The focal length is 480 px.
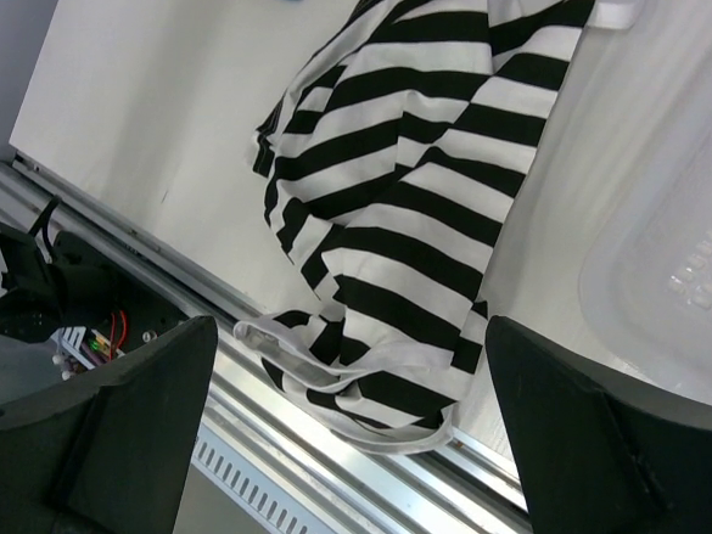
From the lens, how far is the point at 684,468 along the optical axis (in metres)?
0.062

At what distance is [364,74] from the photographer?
14.05 inches

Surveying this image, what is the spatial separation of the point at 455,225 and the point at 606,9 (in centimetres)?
16.6

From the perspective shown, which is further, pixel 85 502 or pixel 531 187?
pixel 531 187

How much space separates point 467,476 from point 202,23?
0.478 metres

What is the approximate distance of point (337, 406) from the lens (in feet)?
1.029

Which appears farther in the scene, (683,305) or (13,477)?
(683,305)

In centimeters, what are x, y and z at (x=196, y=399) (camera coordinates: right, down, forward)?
(-4.4, 3.7, 13.2)

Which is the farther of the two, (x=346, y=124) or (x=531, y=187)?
(x=346, y=124)

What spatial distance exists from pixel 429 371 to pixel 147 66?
1.431 ft

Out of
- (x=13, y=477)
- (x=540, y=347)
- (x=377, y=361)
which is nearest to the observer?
(x=13, y=477)

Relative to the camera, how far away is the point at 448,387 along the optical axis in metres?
0.302

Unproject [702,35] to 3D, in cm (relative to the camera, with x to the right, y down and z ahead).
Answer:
(22.0, -14.7, 29.9)

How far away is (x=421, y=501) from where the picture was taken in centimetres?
35.6

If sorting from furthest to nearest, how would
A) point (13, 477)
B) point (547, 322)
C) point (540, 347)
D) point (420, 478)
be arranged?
point (420, 478)
point (547, 322)
point (540, 347)
point (13, 477)

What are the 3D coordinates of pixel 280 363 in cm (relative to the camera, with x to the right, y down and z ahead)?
(-5.2, 6.7, 33.1)

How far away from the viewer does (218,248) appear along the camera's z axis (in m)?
0.448

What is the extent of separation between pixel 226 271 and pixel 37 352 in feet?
0.946

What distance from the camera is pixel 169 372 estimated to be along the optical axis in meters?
0.114

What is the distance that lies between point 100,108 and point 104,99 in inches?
0.46

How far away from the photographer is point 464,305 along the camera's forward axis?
0.976 feet

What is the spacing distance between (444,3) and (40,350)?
55.5 cm

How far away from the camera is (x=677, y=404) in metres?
0.082
